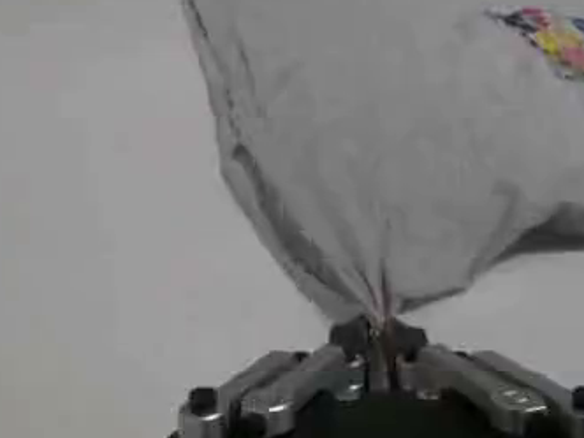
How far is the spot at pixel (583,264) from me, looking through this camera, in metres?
0.280 m
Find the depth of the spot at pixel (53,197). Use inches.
11.1 in
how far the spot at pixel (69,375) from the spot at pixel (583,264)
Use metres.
0.236 m
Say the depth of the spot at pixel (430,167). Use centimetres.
31.8 cm
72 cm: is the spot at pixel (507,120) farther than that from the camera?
no
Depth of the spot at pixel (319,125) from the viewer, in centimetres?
34.1 cm
